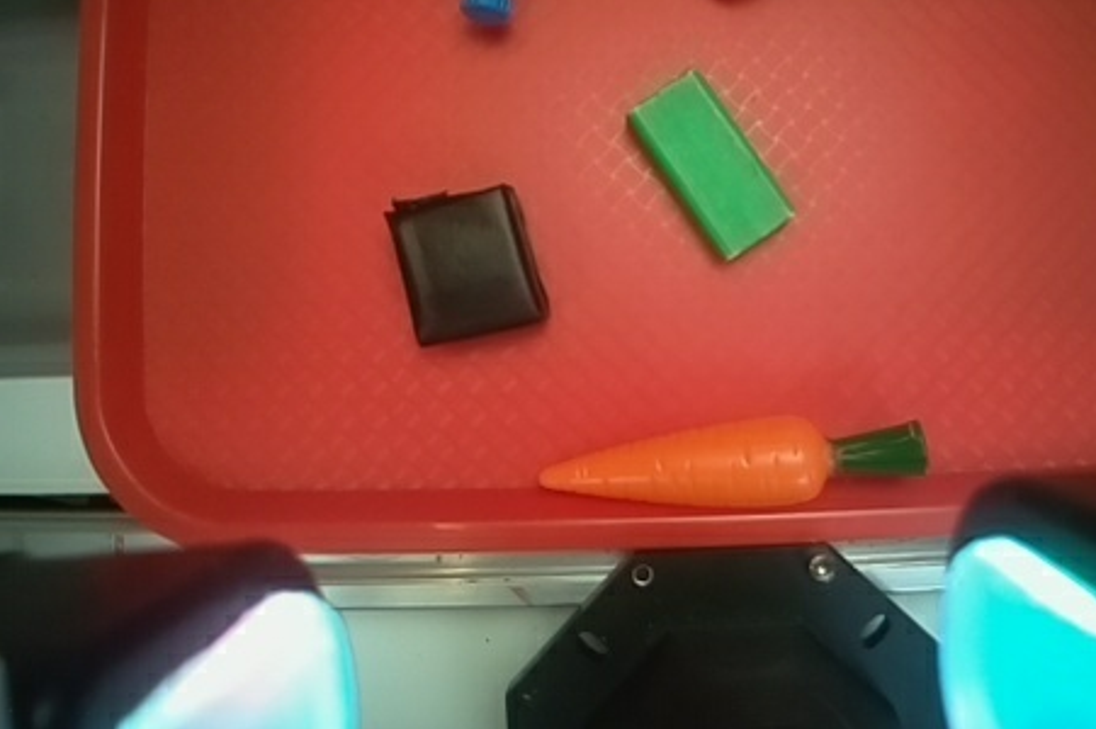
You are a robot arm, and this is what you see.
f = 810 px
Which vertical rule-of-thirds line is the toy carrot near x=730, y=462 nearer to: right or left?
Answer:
Right
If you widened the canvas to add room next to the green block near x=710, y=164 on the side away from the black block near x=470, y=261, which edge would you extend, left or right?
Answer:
Right
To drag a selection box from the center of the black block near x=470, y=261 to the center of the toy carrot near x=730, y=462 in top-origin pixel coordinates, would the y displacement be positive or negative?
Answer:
Positive
